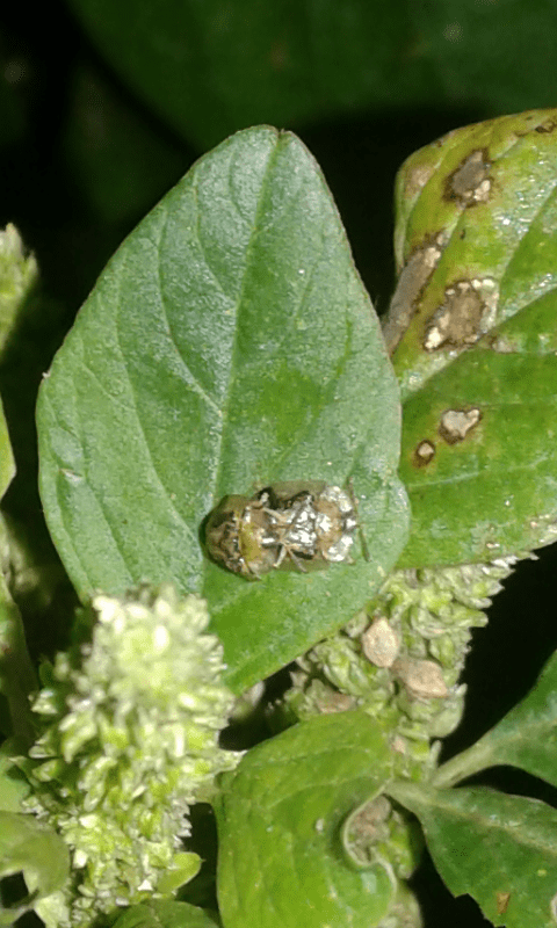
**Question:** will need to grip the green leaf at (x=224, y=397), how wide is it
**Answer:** 0.6 inches

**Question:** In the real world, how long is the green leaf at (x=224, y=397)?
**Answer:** 1.0 inches

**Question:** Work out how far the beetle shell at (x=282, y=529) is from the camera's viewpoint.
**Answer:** 3.2 inches

